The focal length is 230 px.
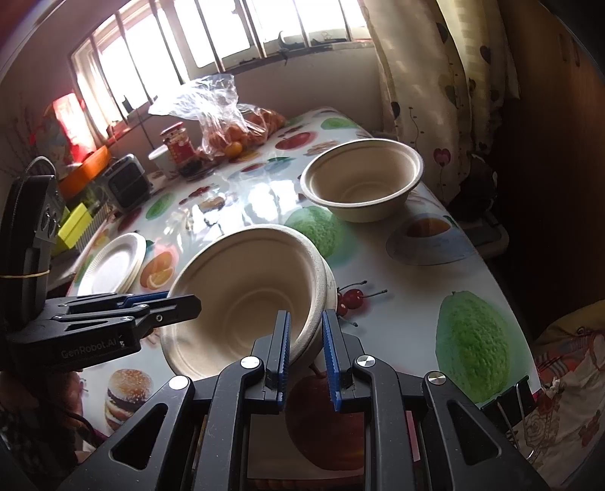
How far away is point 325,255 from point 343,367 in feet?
0.515

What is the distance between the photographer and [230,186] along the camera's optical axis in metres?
0.391

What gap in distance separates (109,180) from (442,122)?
2.592 ft

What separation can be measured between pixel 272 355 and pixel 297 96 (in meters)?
0.749

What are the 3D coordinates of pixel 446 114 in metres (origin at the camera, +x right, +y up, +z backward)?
(0.307, 0.302, -0.354)

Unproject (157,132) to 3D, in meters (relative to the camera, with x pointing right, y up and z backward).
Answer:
(-0.524, 0.451, -0.637)

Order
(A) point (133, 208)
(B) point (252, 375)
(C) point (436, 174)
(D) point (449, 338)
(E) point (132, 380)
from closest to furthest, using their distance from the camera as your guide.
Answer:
(B) point (252, 375) → (D) point (449, 338) → (E) point (132, 380) → (C) point (436, 174) → (A) point (133, 208)

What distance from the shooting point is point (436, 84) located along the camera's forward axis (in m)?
0.324

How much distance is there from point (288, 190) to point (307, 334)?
0.251 meters

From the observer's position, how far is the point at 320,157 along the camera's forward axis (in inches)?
10.37

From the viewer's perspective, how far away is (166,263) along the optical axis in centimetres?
29.2

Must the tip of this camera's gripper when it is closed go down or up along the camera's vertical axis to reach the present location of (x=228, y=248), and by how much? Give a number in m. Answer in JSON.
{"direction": "up", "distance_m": 0.043}

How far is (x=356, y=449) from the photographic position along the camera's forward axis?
11.0 centimetres

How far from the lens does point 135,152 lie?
660mm

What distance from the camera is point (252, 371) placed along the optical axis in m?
0.074

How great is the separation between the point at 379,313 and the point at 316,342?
71 millimetres

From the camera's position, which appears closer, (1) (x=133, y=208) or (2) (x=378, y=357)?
(2) (x=378, y=357)

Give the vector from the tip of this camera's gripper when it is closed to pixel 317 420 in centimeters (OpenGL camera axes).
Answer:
(1.0, -7.6, -0.1)

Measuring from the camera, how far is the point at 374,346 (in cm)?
15.5

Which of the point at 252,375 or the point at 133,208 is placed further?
the point at 133,208

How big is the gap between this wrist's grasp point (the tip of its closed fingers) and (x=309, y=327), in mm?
10

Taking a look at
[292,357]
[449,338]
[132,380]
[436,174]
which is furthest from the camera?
[436,174]

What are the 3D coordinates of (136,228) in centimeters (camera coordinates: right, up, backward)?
(-35.6, 6.1, -40.7)

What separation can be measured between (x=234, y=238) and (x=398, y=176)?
19.2 cm

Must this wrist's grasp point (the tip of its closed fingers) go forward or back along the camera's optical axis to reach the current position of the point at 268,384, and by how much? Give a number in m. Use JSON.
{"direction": "back", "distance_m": 0.057}

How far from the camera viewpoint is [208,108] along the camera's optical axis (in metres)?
0.468
